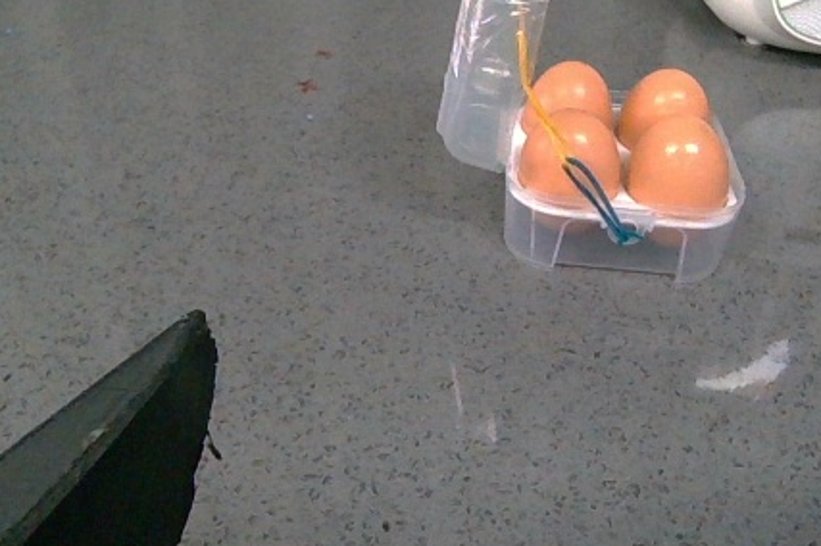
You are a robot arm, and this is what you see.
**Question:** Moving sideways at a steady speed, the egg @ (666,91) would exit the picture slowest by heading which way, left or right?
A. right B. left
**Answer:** B. left

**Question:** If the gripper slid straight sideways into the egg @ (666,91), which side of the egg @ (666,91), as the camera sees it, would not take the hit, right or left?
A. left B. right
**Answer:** B. right

